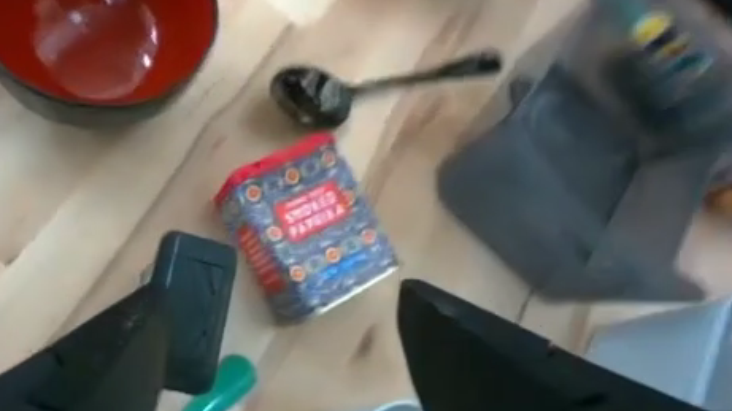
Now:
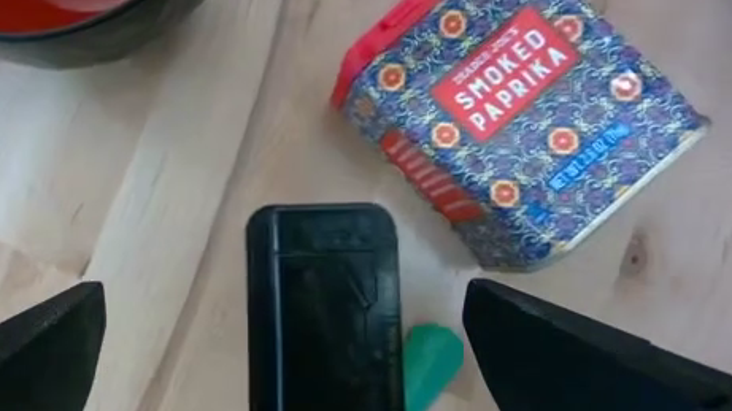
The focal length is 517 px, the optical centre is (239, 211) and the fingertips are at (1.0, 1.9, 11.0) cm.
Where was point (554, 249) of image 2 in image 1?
[316, 310]
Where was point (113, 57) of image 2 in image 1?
[81, 126]
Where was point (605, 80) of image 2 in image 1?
[359, 229]
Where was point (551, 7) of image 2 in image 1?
[343, 184]
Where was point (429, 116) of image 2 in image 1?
[268, 220]
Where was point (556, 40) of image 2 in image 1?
[341, 201]
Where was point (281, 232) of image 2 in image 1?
[180, 246]
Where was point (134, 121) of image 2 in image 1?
[79, 172]
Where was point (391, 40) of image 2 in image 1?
[258, 173]
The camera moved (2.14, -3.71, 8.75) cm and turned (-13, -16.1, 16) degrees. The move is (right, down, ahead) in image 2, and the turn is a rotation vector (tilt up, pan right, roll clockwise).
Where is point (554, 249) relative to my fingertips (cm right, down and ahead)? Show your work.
Match in image 1: (316, 310)
Lens distortion: small
Corrected for the turn = (316, 310) rotated by (13, 16.1, -16) degrees = (482, 147)
Shift in y = 147 - 249 = -102 px
Pixels from centre = 147 - 211 = -64 px
Depth = (focal length * move down - pixels from centre * move ahead) / shift = (517 * (-3.71) - (-64) * 8.75) / (-102) = (-1918.07 - (-560)) / (-102) = -1358.07 / (-102) = 13.3 cm
Right of the camera = (x - centre x) * depth / focal length = (554 - 239) * 13.3 / 517 = 8.1 cm
Down from the camera = (y - centre y) * depth / focal length = (249 - 211) * 13.3 / 517 = 1.0 cm
Offset = (right, down, depth) - fingertips = (8.1, 1.0, 13.3) - (1.0, 1.9, 11.0) = (7.1, -0.9, 2.3) cm
Between the fingers? no
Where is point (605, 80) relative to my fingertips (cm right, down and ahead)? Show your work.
Match in image 1: (359, 229)
Lens distortion: small
Corrected for the turn = (359, 229) rotated by (13, 16.1, -16) degrees = (515, 45)
Shift in x = 515 - 605 = -90 px
Pixels from centre = 515 - 239 = 276 px
Depth = (focal length * move right - pixels from centre * move ahead) / shift = (517 * 2.14 - 276 * 8.75) / (-90) = (1106.38 - 2415) / (-90) = -1308.62 / (-90) = 14.5 cm
Right of the camera ~ 10.4 cm
Down from the camera ~ -3.8 cm
Offset = (right, down, depth) - fingertips = (10.4, -3.8, 14.5) - (1.0, 1.9, 11.0) = (9.4, -5.7, 3.5) cm
Between the fingers? no
